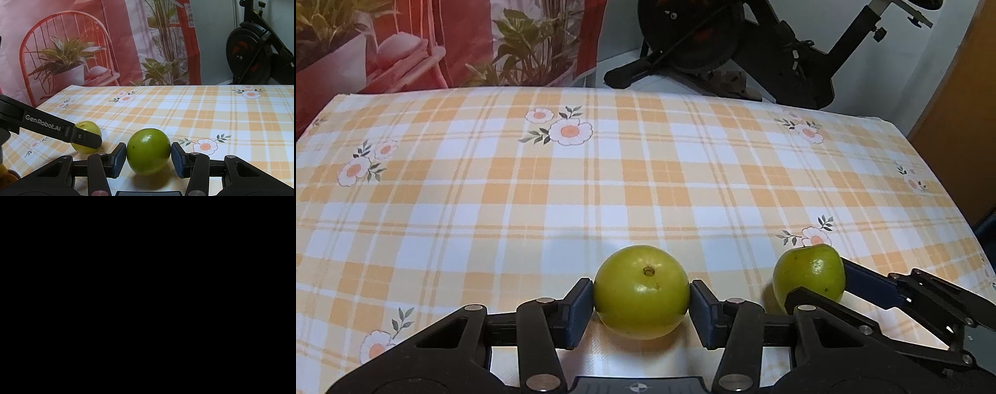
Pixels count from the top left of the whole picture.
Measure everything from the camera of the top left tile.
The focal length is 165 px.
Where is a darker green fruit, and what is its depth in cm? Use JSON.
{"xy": [148, 150], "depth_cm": 13.0}
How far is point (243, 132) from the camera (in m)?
0.19
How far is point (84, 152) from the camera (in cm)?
21.1
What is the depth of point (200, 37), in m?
1.22
